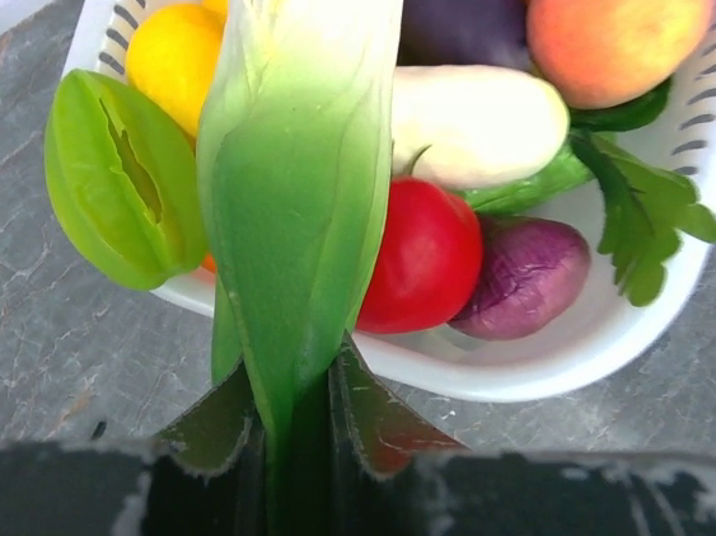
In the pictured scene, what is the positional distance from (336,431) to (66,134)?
18.5cm

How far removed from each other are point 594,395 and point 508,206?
0.533 feet

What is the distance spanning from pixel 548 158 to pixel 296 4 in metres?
0.155

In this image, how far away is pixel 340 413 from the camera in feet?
0.287

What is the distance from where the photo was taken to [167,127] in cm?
23.0

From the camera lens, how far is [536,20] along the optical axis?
25.5cm

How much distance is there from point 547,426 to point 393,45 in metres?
0.299

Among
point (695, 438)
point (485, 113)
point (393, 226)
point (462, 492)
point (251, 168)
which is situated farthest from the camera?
point (695, 438)

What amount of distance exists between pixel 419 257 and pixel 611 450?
0.240m

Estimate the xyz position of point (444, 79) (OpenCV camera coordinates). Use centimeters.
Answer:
(3.7, -8.3, 24.5)

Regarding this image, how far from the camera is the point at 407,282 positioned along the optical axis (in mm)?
226

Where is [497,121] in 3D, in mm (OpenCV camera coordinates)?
(60, -64, 243)

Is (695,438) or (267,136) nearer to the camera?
(267,136)

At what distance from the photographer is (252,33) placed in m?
0.138

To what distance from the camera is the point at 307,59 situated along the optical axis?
0.448ft

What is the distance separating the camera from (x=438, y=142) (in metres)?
0.243

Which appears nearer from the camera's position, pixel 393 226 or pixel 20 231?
pixel 393 226

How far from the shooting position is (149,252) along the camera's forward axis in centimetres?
21.3

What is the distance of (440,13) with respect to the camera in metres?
0.277

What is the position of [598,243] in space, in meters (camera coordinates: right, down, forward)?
(0.116, -0.012, 0.279)

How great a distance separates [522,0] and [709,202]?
0.131 m

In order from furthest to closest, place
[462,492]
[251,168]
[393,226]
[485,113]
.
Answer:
[485,113] > [393,226] > [251,168] > [462,492]

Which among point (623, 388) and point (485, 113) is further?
point (623, 388)
